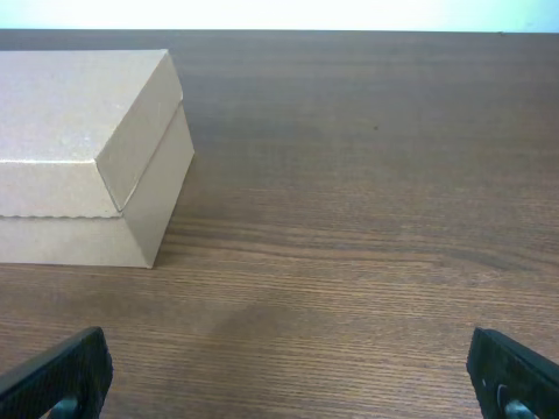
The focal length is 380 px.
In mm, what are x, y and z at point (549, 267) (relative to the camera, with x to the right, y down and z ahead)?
(189, 40, 255)

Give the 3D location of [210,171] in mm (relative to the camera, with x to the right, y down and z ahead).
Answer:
(-62, -34, 343)

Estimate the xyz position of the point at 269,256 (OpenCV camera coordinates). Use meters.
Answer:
(-0.007, 0.034, 0.275)

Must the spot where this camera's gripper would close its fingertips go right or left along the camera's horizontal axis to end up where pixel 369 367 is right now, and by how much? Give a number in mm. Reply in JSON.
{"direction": "right", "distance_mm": 49}

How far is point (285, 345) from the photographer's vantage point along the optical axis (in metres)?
0.228

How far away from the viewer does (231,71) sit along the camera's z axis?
1.570ft

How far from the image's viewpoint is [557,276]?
9.87 inches

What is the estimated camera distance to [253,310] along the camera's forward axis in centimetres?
24.5

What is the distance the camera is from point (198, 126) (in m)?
0.395

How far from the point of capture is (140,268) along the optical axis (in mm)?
273

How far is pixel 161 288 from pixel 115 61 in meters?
0.169

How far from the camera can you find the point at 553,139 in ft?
1.164

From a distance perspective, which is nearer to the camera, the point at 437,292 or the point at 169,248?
the point at 437,292

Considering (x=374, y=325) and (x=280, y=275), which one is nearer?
(x=374, y=325)

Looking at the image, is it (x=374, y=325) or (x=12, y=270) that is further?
(x=12, y=270)

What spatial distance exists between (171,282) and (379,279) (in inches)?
5.61

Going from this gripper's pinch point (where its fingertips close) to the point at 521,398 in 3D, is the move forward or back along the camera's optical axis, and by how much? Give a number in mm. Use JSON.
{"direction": "back", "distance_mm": 20}

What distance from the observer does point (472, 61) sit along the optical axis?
0.473 m

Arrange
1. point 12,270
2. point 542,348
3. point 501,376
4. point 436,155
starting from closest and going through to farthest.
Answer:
point 501,376
point 542,348
point 12,270
point 436,155

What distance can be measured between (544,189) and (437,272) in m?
0.140

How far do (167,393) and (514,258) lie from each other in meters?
0.245

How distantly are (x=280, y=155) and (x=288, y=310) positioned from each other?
6.32 inches

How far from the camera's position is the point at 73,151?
0.682 feet

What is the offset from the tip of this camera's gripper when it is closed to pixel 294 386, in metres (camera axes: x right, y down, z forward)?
(0.005, 0.065, 0.116)

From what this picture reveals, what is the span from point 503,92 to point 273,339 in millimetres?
384

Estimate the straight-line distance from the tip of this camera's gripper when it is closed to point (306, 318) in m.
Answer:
0.149

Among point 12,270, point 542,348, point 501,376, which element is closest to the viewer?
point 501,376
